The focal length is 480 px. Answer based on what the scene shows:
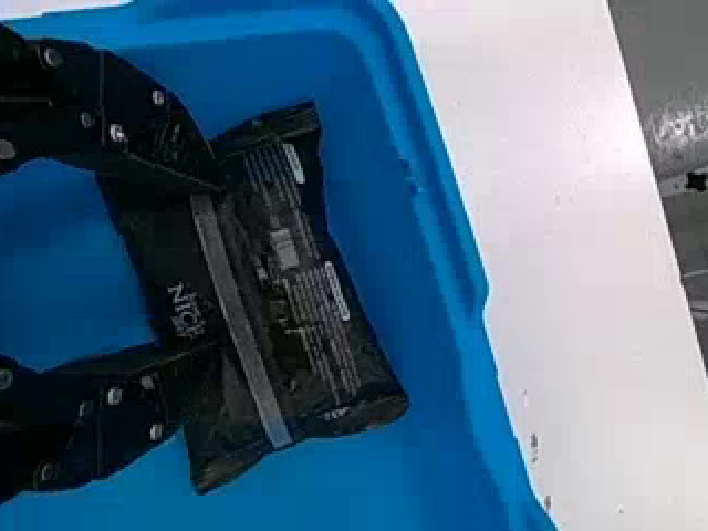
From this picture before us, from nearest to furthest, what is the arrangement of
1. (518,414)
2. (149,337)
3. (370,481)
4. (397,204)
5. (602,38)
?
(397,204)
(149,337)
(370,481)
(518,414)
(602,38)

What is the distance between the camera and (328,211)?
8.76 inches

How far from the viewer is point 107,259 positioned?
0.646 ft

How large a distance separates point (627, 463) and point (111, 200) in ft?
0.988

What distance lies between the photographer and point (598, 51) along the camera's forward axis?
280 millimetres

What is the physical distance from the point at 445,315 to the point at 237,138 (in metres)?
0.105

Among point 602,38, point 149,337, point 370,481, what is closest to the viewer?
point 149,337

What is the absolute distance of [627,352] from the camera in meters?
0.275

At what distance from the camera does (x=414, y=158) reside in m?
0.164

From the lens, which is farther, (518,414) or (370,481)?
(518,414)

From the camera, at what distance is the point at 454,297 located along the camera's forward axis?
16.7 cm

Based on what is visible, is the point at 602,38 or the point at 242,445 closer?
the point at 242,445

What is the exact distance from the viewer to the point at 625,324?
10.85 inches

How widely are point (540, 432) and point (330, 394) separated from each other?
13.1 cm

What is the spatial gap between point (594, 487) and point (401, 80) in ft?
0.805

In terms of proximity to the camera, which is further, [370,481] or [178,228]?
[370,481]

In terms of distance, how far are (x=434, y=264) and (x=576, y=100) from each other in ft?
0.580

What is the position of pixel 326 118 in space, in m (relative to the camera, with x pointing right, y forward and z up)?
(-0.011, 0.198, 0.061)

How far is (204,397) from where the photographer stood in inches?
7.30

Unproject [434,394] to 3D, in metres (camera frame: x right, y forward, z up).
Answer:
(0.032, 0.188, -0.051)

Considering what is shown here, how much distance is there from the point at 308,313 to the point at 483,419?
0.076 metres

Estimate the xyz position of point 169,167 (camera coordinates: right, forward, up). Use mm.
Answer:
(-56, 147, 30)

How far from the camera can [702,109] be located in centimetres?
140.2
